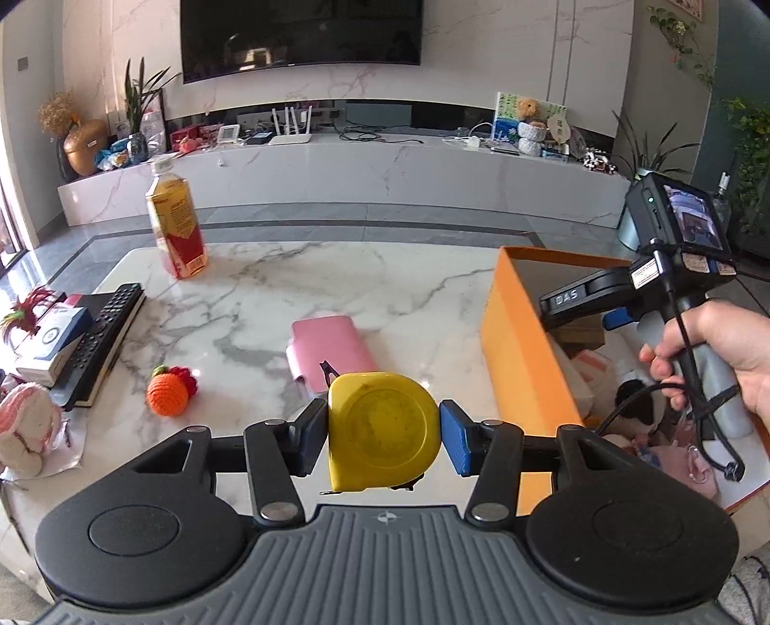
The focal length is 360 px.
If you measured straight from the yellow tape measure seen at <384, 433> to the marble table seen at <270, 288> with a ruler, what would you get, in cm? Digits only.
37.2
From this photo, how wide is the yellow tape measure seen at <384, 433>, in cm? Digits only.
4.0
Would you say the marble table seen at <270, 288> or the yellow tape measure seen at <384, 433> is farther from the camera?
marble table
